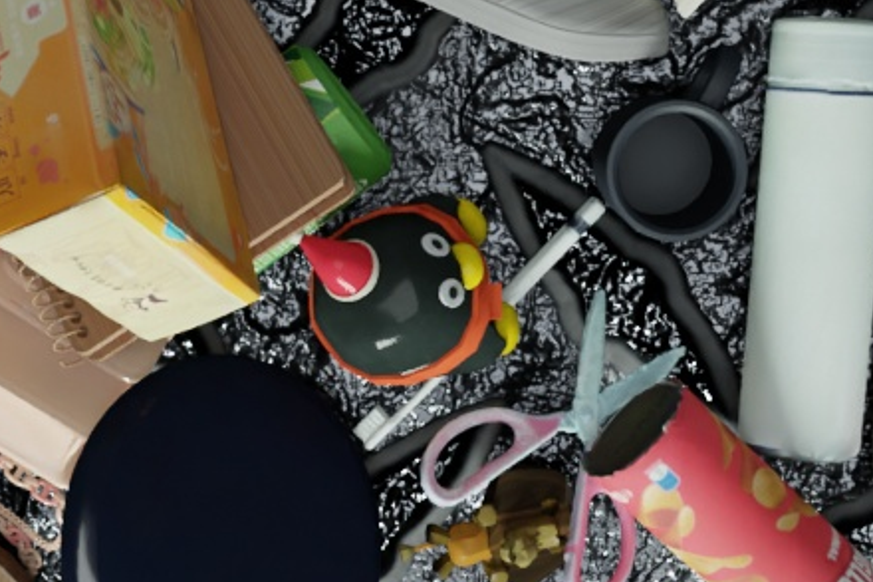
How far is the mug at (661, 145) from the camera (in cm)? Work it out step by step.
Edge pixels: (715, 48), (715, 231)
True span parallel to the image plane ~ 9.5 cm
Span in pixels = 231 - 48 = 183 px
Focal length ~ 1820 px
Distance from the camera = focal length * true span / span in pixels = 1820 * 9.5 / 183 = 94.5 cm
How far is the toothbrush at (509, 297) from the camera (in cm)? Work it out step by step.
Edge pixels: (362, 440), (602, 202)
True span parallel to the image plane ~ 18.5 cm
Span in pixels = sqrt((602 - 362)**2 + (440 - 202)**2) = 338 px
Distance from the camera = focal length * true span / span in pixels = 1820 * 18.5 / 338 = 99.6 cm
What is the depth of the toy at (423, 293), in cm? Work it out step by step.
Edge pixels: (309, 325), (489, 268)
True span parallel to the image plane ~ 9.7 cm
Span in pixels = sqrt((489 - 309)**2 + (325 - 268)**2) = 189 px
Distance from the camera = focal length * true span / span in pixels = 1820 * 9.7 / 189 = 93.4 cm
